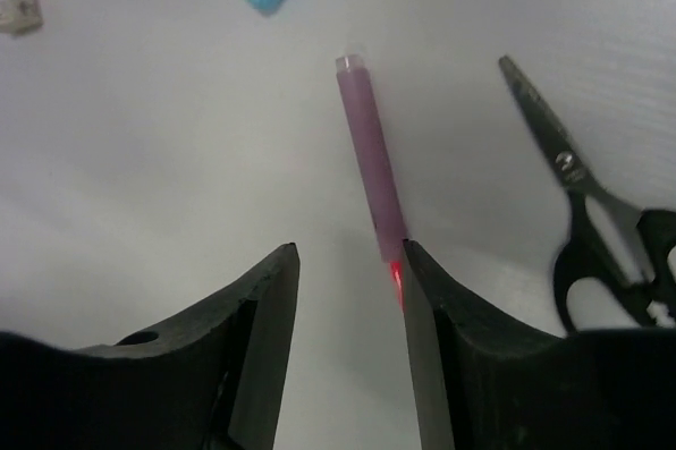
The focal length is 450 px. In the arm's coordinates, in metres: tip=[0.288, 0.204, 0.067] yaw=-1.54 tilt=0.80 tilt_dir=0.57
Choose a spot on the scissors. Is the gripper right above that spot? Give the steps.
Scissors: pixel (651, 232)
Going straight down, the gripper lands at: (394, 224)
Offset right in the image ≈ 0.087 m
Offset up in the image ≈ 0.007 m
Image right, in the arm's axes = (cos(yaw), sin(yaw)) = (cos(-1.54), sin(-1.54)) = (0.031, -1.000)
Image up, in the arm's axes = (-sin(yaw), cos(yaw)) = (1.000, 0.031)
Move = offset right × image right + offset up × image up = 0.087 × (0.031, -1.000) + 0.007 × (1.000, 0.031) = (0.010, -0.087) m
Goal = tip + move = (0.288, 0.204) + (0.010, -0.087) = (0.298, 0.117) m
Length of the move = √(0.010² + (-0.087)²) = 0.088 m
Lined up (within 0.02 m)? 0.088 ≥ 0.02, so no
